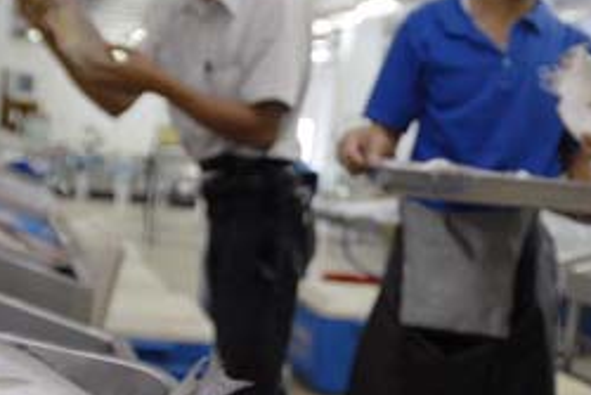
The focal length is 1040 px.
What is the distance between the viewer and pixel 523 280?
83.7 inches

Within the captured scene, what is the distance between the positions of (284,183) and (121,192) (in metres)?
15.0

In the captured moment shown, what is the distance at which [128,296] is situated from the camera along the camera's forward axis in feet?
13.0

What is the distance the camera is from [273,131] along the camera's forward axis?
8.17 ft

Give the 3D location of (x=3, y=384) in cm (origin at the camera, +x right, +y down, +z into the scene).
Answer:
(-31, 20, 111)

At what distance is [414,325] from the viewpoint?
6.86 ft

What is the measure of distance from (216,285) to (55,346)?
4.25 feet

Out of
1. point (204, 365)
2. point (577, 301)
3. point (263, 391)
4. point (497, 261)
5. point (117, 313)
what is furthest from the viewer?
point (577, 301)

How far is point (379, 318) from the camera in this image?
7.19 feet

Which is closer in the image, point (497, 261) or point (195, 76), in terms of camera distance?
point (497, 261)

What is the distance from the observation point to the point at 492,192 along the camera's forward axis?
182cm

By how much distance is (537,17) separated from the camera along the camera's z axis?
218 centimetres

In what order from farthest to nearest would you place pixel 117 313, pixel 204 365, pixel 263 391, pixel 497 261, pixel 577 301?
pixel 577 301, pixel 117 313, pixel 263 391, pixel 497 261, pixel 204 365

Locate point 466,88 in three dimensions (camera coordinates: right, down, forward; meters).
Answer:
(0.35, -0.22, 2.14)

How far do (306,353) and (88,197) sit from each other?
44.8ft

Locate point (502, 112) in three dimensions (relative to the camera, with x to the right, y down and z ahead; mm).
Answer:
(424, -174, 2140)

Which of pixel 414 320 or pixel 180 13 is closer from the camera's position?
pixel 414 320

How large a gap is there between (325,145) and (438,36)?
1751cm

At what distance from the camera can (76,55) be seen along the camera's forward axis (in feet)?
6.54

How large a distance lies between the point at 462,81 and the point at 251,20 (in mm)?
680

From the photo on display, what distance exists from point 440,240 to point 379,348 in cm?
27

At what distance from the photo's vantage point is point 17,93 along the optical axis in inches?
632
